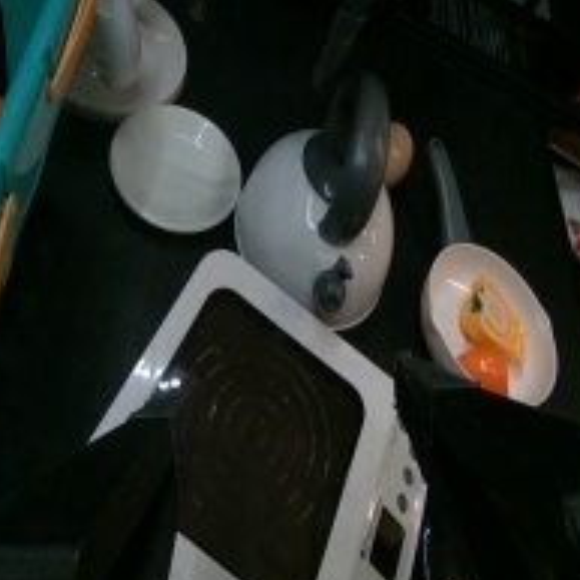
Which one's nearer, the kettle at (323, 211) or pixel (464, 139)?
=> the kettle at (323, 211)
Pixel (220, 262) vs pixel (274, 485), which is nearer the lens?
=> pixel (274, 485)
Not the pixel distance, the real one: how far is pixel (268, 67) from the kettle at (323, 211)?
=> approx. 18 cm
Along the viewing direction, how far away is pixel (443, 305)?
=> approx. 35 cm
Taking depth into account, what's the distance between pixel (440, 58) and pixel (443, 305)?
=> approx. 27 cm
